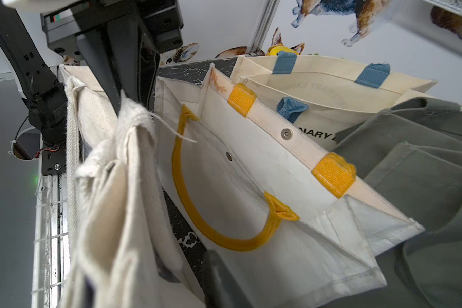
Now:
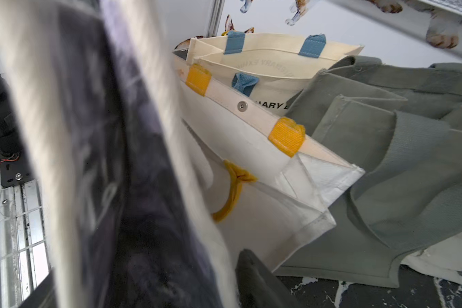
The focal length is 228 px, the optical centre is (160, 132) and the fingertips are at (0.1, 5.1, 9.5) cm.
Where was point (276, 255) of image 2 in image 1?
[310, 297]
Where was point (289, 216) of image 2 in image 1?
[329, 262]
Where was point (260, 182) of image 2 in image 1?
[302, 221]
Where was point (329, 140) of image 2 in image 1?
[384, 186]
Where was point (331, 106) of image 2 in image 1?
[392, 152]
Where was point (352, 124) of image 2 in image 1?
[415, 175]
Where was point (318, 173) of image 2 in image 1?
[367, 221]
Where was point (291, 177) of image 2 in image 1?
[335, 219]
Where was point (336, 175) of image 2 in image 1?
[389, 227]
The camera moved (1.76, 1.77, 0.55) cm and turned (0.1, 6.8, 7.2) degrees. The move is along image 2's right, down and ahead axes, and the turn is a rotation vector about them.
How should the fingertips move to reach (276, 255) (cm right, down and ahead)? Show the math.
Same point in image 1: (310, 297)
Lens distortion: small, but non-square pixels can throw off triangulation
Estimated depth ≈ 25.5 cm
Right of the camera ≈ 13.0 cm
Down from the camera ≈ 12.8 cm
From the fingertips = (right, down, depth) - fingertips = (13.0, 12.8, 25.5) - (0.1, 5.1, 9.5) = (12.9, 7.7, 16.0) cm
Between the fingers? no
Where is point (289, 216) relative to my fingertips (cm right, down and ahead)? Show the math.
Same point in image 1: (329, 262)
Lens distortion: small, but non-square pixels can throw off triangulation
Estimated depth ≈ 23.0 cm
Right of the camera ≈ 13.0 cm
Down from the camera ≈ 7.9 cm
From the fingertips = (right, down, depth) - fingertips = (13.0, 7.9, 23.0) - (0.1, 5.1, 9.5) = (12.9, 2.8, 13.5) cm
Between the fingers? no
